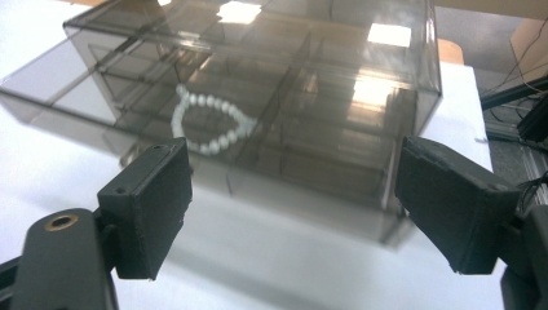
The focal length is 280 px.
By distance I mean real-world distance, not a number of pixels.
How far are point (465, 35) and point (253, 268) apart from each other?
2.31 m

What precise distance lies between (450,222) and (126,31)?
0.21m

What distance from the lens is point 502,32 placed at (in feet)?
6.17

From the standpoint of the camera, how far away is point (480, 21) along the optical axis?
2013mm

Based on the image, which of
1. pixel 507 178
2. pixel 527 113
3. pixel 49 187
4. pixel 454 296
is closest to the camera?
pixel 454 296

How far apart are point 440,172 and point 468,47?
2186 mm

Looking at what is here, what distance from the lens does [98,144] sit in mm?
156

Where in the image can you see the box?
[272,83]

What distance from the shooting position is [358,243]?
19.7 centimetres

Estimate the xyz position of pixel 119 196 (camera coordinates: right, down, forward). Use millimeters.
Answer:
(-36, 10, 66)

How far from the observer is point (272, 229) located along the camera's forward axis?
0.20 meters

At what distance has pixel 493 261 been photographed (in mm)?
72

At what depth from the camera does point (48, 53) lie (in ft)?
0.57

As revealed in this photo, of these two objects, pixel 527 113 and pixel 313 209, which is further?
pixel 527 113

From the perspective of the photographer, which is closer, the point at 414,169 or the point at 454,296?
the point at 414,169

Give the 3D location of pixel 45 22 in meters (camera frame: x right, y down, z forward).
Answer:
(-0.343, -0.199, 0.420)

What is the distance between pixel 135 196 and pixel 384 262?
174mm

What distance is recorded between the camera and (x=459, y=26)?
77.54 inches
